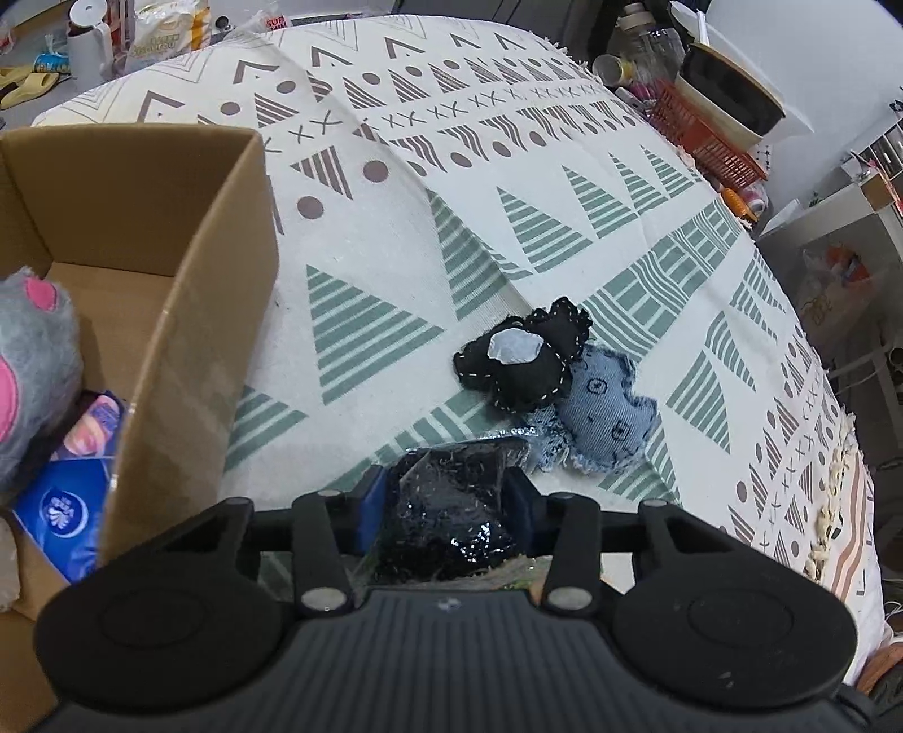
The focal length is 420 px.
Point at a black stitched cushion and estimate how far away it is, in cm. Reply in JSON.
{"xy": [520, 358], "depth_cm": 18.9}
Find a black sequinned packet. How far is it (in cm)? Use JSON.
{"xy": [452, 508], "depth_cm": 13.6}
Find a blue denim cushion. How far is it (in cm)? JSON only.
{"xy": [607, 412], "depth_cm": 18.6}
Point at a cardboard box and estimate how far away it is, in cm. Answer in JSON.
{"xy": [187, 294], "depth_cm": 8.7}
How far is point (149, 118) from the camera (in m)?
0.20
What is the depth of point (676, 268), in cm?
31.0
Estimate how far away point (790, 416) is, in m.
0.30
